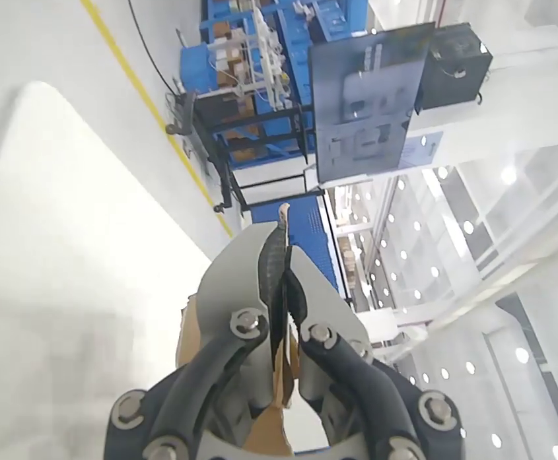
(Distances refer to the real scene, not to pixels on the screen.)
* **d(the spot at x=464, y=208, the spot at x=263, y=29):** 433 cm
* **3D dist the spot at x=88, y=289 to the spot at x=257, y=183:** 367 cm
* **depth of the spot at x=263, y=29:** 282 cm
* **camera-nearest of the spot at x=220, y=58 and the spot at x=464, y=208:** the spot at x=220, y=58
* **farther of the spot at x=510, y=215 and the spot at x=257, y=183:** the spot at x=510, y=215
